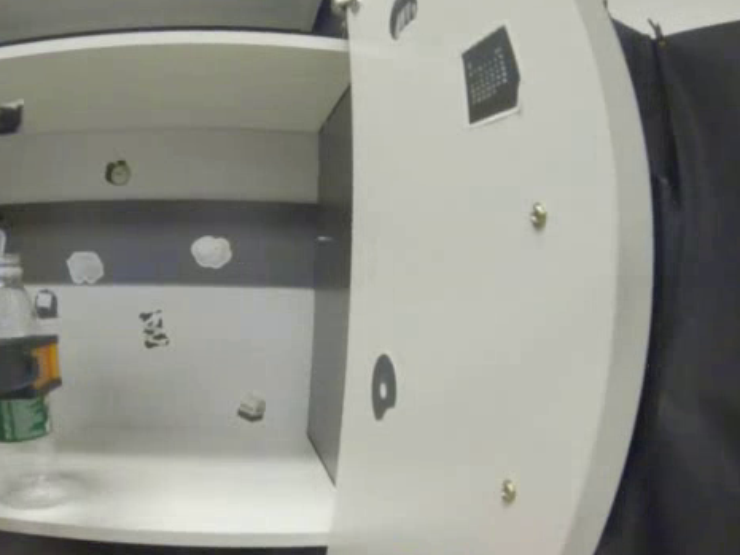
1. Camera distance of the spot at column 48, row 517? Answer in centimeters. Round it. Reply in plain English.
I'd estimate 29 centimetres.
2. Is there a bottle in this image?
yes
